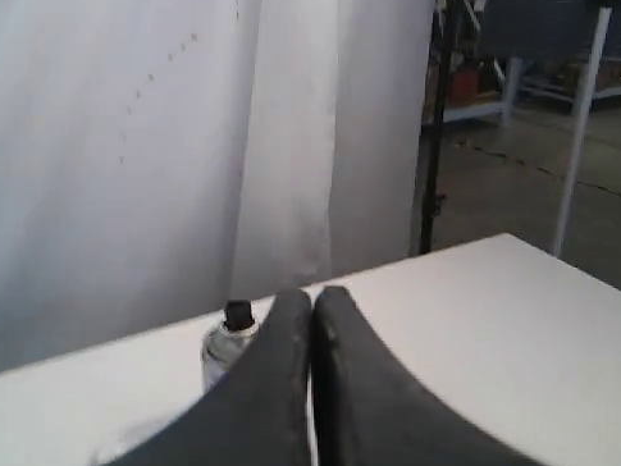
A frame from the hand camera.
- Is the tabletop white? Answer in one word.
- Yes
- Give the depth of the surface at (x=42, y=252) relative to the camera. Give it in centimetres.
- Maybe 81.4cm.
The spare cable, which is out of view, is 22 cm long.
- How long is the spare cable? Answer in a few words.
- 22 cm long
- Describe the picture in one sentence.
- Dark gripper fingers reach over a white table holding a clear, black-capped container, with a pale curtain behind it and a dim storage area in the background.
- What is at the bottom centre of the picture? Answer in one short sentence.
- It is a pair of dark gripper fingers.
